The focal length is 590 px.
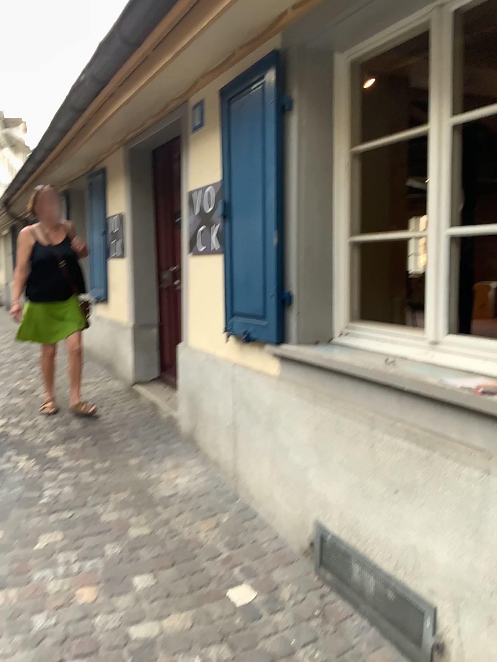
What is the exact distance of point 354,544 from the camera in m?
2.17

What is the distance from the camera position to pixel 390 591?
1994 millimetres

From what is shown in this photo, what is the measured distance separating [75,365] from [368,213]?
279 centimetres

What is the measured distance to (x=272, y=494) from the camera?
274 cm

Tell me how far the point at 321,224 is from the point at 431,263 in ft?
2.08

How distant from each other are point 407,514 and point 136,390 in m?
3.41

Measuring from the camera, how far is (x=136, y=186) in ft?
15.9

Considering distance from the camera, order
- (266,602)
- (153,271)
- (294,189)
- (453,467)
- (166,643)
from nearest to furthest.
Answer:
1. (453,467)
2. (166,643)
3. (266,602)
4. (294,189)
5. (153,271)

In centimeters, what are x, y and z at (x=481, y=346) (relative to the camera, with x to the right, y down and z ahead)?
(79, 5, 200)

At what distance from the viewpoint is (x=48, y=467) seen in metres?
3.50

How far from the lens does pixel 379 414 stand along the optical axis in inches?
79.5

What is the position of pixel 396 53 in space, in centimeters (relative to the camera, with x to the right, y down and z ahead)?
(59, -111, 235)

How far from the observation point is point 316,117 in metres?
2.50

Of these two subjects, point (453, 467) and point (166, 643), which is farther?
point (166, 643)

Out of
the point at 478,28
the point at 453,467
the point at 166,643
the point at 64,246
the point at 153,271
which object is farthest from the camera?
the point at 153,271

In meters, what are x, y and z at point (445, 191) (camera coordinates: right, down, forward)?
(0.68, -0.48, 2.03)

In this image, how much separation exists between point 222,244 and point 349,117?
0.98 m

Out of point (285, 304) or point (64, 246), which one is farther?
point (64, 246)

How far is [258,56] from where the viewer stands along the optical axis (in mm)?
2726

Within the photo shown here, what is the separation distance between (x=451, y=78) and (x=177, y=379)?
2.49 metres

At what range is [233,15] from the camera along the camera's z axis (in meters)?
2.37

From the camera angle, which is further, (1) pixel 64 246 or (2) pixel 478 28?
(1) pixel 64 246

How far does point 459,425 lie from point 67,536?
1.91m
